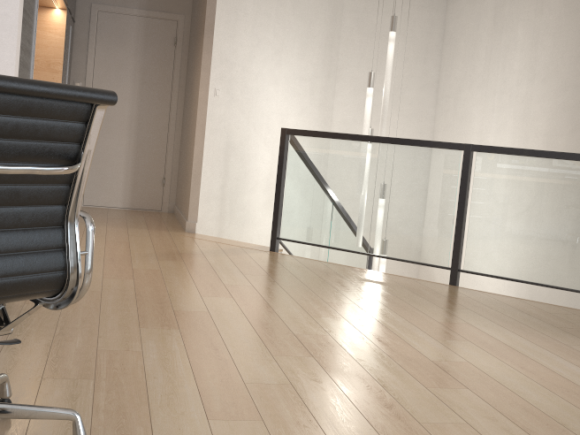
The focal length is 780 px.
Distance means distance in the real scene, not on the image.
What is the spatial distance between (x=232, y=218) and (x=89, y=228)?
533cm

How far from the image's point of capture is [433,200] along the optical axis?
563 cm

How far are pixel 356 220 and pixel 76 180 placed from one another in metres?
4.07

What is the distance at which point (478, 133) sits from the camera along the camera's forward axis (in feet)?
26.1

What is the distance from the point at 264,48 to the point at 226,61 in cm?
62

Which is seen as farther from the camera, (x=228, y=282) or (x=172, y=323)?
(x=228, y=282)

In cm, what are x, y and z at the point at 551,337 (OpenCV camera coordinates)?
(139, 64, 420)

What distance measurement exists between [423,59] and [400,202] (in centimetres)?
369

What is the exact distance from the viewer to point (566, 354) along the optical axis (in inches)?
151

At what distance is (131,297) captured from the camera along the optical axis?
4.18m

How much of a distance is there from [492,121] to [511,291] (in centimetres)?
170

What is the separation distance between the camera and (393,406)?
2.83 m

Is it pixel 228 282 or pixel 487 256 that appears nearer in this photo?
pixel 228 282

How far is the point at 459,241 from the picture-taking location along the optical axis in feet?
18.1

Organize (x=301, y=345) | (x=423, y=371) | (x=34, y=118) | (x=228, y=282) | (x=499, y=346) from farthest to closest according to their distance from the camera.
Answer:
(x=228, y=282), (x=499, y=346), (x=301, y=345), (x=423, y=371), (x=34, y=118)

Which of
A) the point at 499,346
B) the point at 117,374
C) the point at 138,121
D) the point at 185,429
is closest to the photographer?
the point at 185,429

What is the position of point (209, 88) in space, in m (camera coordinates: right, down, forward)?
(-0.72, -1.14, 6.89)

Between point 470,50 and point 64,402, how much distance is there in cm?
672

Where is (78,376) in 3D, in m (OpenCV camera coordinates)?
(-0.76, 0.57, 2.82)

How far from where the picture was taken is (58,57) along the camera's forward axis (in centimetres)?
693

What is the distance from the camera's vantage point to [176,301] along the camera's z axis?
164 inches

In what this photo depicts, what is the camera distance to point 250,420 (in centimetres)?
255
